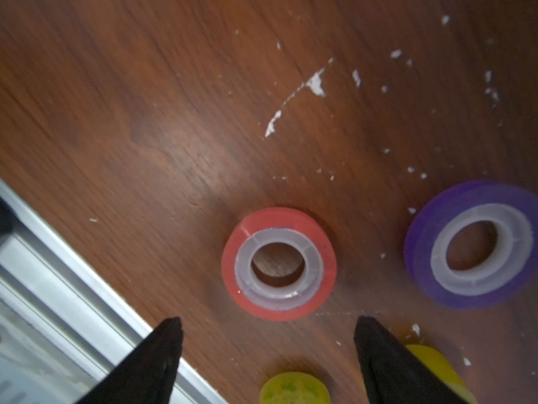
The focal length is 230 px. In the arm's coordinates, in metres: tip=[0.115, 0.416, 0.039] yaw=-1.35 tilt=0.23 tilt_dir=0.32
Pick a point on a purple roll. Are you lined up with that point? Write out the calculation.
Purple roll: pixel (478, 244)
Going straight down, the gripper lands at: (259, 308)
Gap right in the picture ≈ 0.102 m
Gap up in the picture ≈ 0.030 m
Picture right, in the arm's axes = (cos(yaw), sin(yaw)) = (cos(-1.35), sin(-1.35)) = (0.219, -0.976)
Picture up, in the arm's axes = (-sin(yaw), cos(yaw)) = (0.976, 0.219)
Move = gap right * picture right + gap up * picture up = 0.102 * (0.219, -0.976) + 0.030 * (0.976, 0.219) = (0.052, -0.093) m
New position = tip + move = (0.115, 0.416) + (0.052, -0.093) = (0.167, 0.323) m
Length of the move = sqrt(0.052^2 + (-0.093)^2) = 0.107 m
Lined up (within 0.02 m)? 0.107 >= 0.02, so no
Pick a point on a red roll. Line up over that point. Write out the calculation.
Red roll: pixel (279, 262)
Going straight down, the gripper lands at: (259, 308)
Gap right in the picture ≈ 0.010 m
Gap up in the picture ≈ 0.020 m
Picture right, in the arm's axes = (cos(yaw), sin(yaw)) = (cos(-1.35), sin(-1.35)) = (0.219, -0.976)
Picture up, in the arm's axes = (-sin(yaw), cos(yaw)) = (0.976, 0.219)
Move = gap right * picture right + gap up * picture up = 0.010 * (0.219, -0.976) + 0.020 * (0.976, 0.219) = (0.022, -0.005) m
New position = tip + move = (0.115, 0.416) + (0.022, -0.005) = (0.137, 0.411) m
Length of the move = sqrt(0.022^2 + (-0.005)^2) = 0.023 m
Lined up to begin with (within 0.02 m)? 0.023 >= 0.02, so no
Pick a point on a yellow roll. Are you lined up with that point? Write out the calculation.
Yellow roll: pixel (294, 389)
Going straight down, the gripper lands at: (259, 308)
Gap right in the picture ≈ 0.019 m
Gap up in the picture ≈ -0.048 m
Picture right, in the arm's axes = (cos(yaw), sin(yaw)) = (cos(-1.35), sin(-1.35)) = (0.219, -0.976)
Picture up, in the arm's axes = (-sin(yaw), cos(yaw)) = (0.976, 0.219)
Move = gap right * picture right + gap up * picture up = 0.019 * (0.219, -0.976) + (-0.048) * (0.976, 0.219) = (-0.043, -0.029) m
New position = tip + move = (0.115, 0.416) + (-0.043, -0.029) = (0.072, 0.387) m
Length of the move = sqrt((-0.043)^2 + (-0.029)^2) = 0.052 m
Lined up (within 0.02 m)? 0.052 >= 0.02, so no
